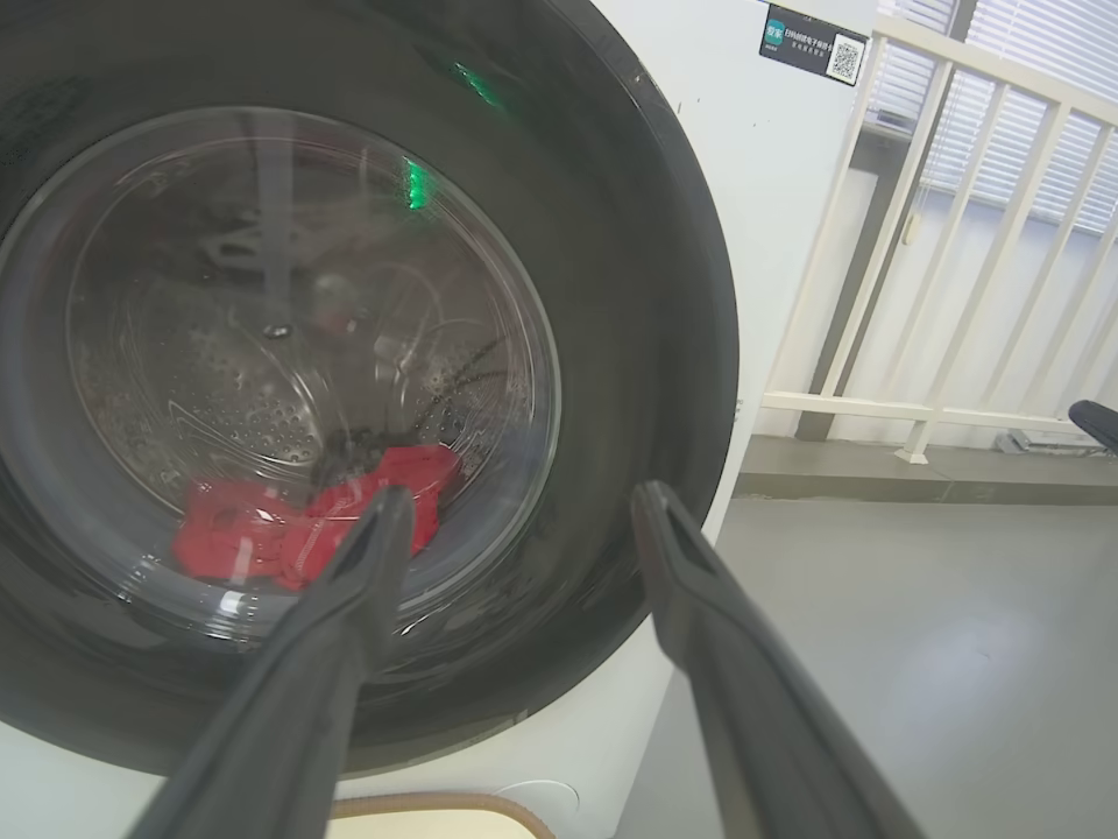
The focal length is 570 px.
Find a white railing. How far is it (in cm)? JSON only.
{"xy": [1020, 392], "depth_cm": 170.3}
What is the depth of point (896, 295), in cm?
152.6
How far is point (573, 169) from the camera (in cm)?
25.2
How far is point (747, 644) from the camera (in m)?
0.07
